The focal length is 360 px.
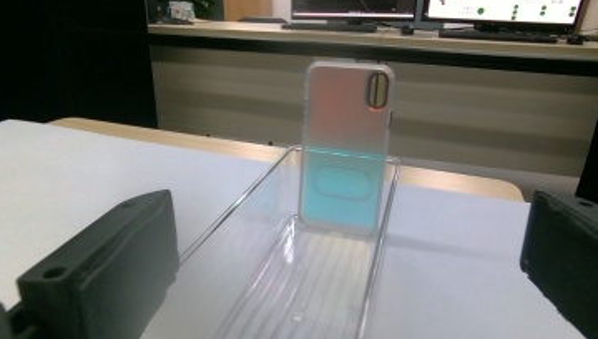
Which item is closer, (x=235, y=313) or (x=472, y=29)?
(x=235, y=313)

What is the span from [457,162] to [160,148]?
52.36 inches

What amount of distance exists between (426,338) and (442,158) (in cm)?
142.2

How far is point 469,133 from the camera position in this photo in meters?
1.450

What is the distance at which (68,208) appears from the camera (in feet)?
1.219

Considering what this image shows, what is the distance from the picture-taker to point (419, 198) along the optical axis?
0.387m

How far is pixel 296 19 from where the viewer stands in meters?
1.845

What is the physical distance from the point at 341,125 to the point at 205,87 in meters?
1.508

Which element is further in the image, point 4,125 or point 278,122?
point 278,122

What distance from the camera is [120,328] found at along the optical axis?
6.8 centimetres

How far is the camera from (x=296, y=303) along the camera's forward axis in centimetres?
25.5

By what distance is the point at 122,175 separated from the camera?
0.437 m

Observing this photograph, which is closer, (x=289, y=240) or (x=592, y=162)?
(x=289, y=240)

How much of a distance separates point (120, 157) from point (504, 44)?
115.8 centimetres

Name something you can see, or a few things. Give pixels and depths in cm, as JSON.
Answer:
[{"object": "tray", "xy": [314, 296], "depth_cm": 26.0}]

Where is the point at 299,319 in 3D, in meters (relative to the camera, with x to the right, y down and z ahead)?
(0.001, 0.102, 0.242)

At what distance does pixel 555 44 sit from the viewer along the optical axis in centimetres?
127.6

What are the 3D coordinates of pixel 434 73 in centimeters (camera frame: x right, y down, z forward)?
(53.2, -37.4, 139.9)
